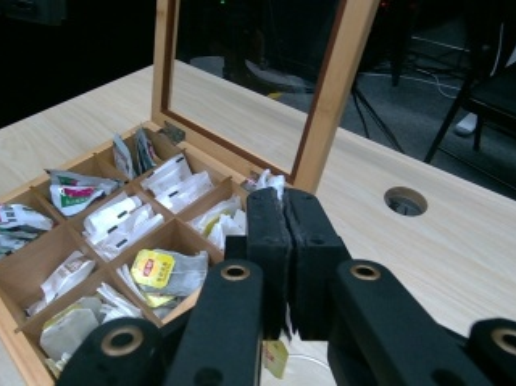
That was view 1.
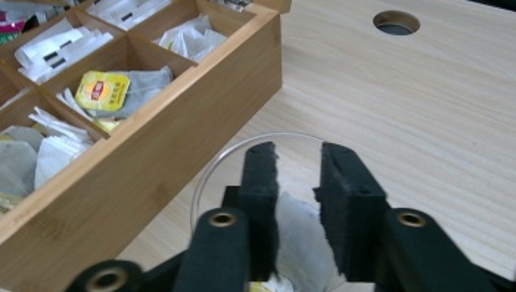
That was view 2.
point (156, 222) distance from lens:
223 mm.
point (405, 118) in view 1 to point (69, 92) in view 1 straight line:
1412 mm.
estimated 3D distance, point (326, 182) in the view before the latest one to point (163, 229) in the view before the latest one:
230 mm.
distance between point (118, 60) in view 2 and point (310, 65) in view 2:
172 mm.
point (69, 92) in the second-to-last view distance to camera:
1042 mm.
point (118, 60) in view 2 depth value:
237 mm.
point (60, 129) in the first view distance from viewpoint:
538 mm.
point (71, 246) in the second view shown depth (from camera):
175 mm.
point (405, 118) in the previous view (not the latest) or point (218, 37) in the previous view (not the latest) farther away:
Point (405, 118) in the previous view (not the latest).
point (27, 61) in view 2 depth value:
246 mm.
